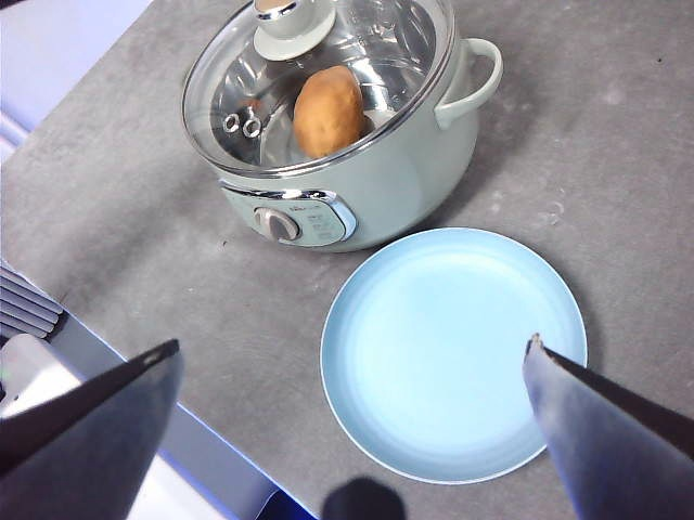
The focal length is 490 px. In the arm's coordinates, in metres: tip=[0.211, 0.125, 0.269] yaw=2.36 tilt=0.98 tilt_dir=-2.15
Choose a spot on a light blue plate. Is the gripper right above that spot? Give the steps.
Light blue plate: pixel (432, 322)
Where the gripper would land: (457, 492)
Error right in the image ~ -0.006 m
Error up in the image ~ 0.127 m
Image right, in the arm's axes = (cos(yaw), sin(yaw)) = (cos(2.36), sin(2.36)) = (-0.710, 0.704)
Image up, in the arm's axes = (-sin(yaw), cos(yaw)) = (-0.704, -0.710)
Move = error right * image right + error up * image up = -0.006 * (-0.710, 0.704) + 0.127 * (-0.704, -0.710) = (-0.085, -0.094) m
Target = tip + move = (0.211, 0.125) + (-0.085, -0.094) = (0.126, 0.031) m
Length of the move = sqrt((-0.085)**2 + (-0.094)**2) = 0.127 m
Lined up (within 0.02 m)? 0.127 >= 0.02, so no
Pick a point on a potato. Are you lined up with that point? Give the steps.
Potato: pixel (329, 108)
Where the gripper would land: (457, 492)
Error right in the image ~ -0.067 m
Error up in the image ~ 0.288 m
Image right, in the arm's axes = (cos(yaw), sin(yaw)) = (cos(2.36), sin(2.36)) = (-0.710, 0.704)
Image up, in the arm's axes = (-sin(yaw), cos(yaw)) = (-0.704, -0.710)
Move = error right * image right + error up * image up = -0.067 * (-0.710, 0.704) + 0.288 * (-0.704, -0.710) = (-0.155, -0.252) m
Target = tip + move = (0.211, 0.125) + (-0.155, -0.252) = (0.056, -0.127) m
Length of the move = sqrt((-0.155)**2 + (-0.252)**2) = 0.296 m
Lined up (within 0.02 m)? 0.296 >= 0.02, so no
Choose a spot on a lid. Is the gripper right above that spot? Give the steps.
Lid: pixel (394, 43)
Where the gripper would land: (457, 492)
Error right in the image ~ -0.010 m
Error up in the image ~ 0.371 m
Image right, in the arm's axes = (cos(yaw), sin(yaw)) = (cos(2.36), sin(2.36)) = (-0.710, 0.704)
Image up, in the arm's axes = (-sin(yaw), cos(yaw)) = (-0.704, -0.710)
Move = error right * image right + error up * image up = -0.010 * (-0.710, 0.704) + 0.371 * (-0.704, -0.710) = (-0.254, -0.270) m
Target = tip + move = (0.211, 0.125) + (-0.254, -0.270) = (-0.043, -0.145) m
Length of the move = sqrt((-0.254)**2 + (-0.270)**2) = 0.371 m
Lined up (within 0.02 m)? 0.371 >= 0.02, so no
